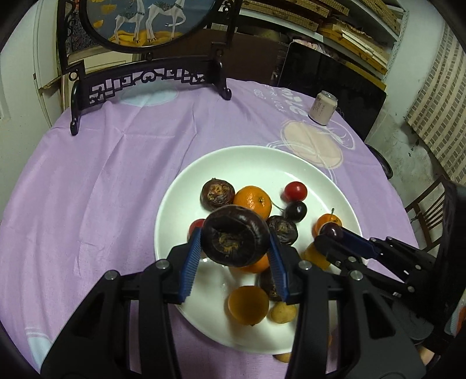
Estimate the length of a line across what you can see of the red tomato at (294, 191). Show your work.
True span ≈ 3.2 cm
Edge pixels: (283, 192), (307, 190)
Apparent span = √((307 − 283)² + (192 − 190)²) = 24 px
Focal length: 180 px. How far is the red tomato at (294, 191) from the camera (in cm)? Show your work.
Depth = focal length × true span / apparent span = 180 × 3.2 / 24 = 24.0 cm
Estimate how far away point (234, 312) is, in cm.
12.3
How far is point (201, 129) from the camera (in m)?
0.310
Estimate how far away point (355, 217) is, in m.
0.211
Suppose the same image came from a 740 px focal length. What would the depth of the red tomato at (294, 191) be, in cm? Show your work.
Depth = focal length × true span / apparent span = 740 × 3.2 / 24 = 98.7 cm
